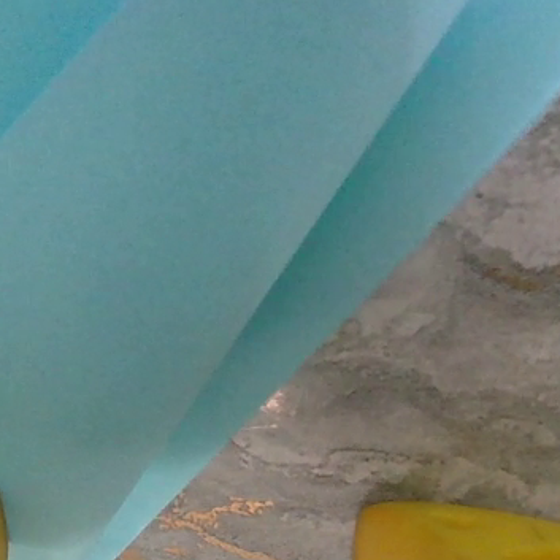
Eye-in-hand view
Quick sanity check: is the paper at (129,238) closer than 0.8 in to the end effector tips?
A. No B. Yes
A
